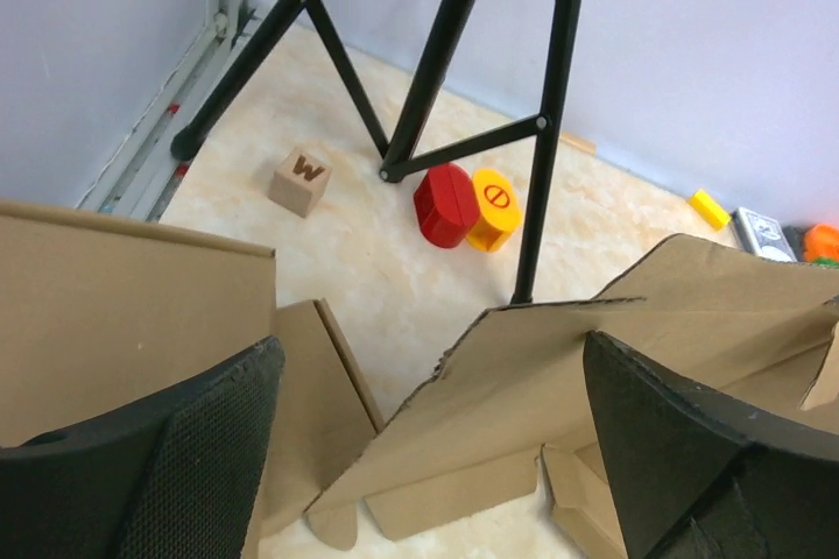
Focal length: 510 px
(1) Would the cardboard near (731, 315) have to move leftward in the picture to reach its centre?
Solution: yes
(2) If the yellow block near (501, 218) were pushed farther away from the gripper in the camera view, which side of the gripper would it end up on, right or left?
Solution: right
